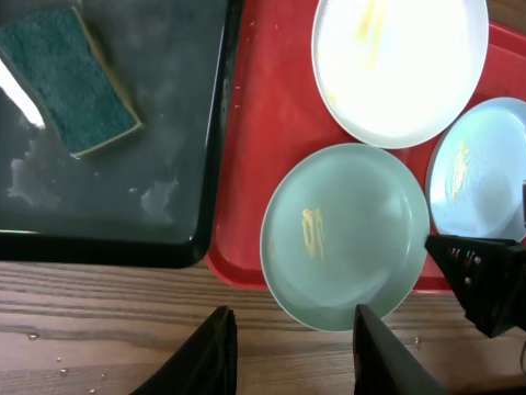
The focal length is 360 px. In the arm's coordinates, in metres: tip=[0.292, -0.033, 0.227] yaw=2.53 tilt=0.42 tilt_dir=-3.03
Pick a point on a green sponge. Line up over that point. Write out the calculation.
Green sponge: at (45, 45)
Where the gripper would land: (211, 190)
Offset right in the image: about -0.108 m
Offset up in the image: about 0.107 m
Image right, in the arm's axes = (cos(yaw), sin(yaw)) = (cos(2.53), sin(2.53)) = (-0.819, 0.574)
Image up, in the arm's axes = (-sin(yaw), cos(yaw)) = (-0.574, -0.819)
Move = offset right * image right + offset up * image up = -0.108 * (-0.819, 0.574) + 0.107 * (-0.574, -0.819) = (0.027, -0.150) m
Target = tip + move = (0.292, -0.033) + (0.027, -0.150) = (0.319, -0.183) m
Length of the move = sqrt(0.027^2 + (-0.150)^2) = 0.152 m
Lined up before moving (within 0.02 m)? 0.152 >= 0.02, so no
